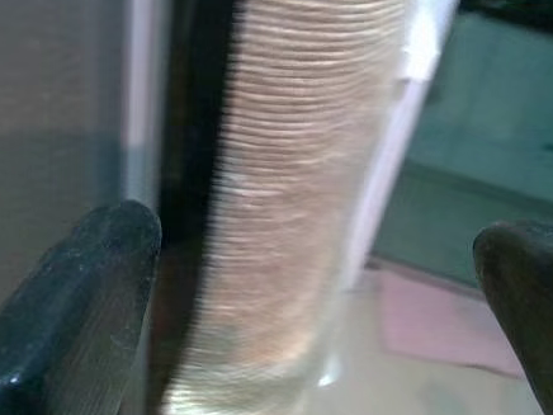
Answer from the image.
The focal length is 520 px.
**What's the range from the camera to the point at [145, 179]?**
Approx. 9.8 centimeters.

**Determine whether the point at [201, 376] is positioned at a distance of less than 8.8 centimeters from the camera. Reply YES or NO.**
NO.

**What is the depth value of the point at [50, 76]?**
Approx. 10.3 centimeters.

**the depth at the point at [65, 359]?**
Approx. 6.3 centimeters.

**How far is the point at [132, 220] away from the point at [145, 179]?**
Approx. 0.9 centimeters.

